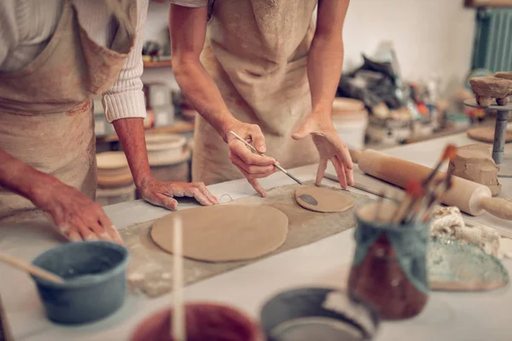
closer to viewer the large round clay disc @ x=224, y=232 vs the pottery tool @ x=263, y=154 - the large round clay disc
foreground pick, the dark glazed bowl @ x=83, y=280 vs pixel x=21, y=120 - the dark glazed bowl @ x=83, y=280
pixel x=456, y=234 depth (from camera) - 1.2 meters
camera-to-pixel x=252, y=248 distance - 1.2 meters
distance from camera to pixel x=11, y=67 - 1.3 meters
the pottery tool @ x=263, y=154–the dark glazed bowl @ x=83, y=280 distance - 0.5 meters
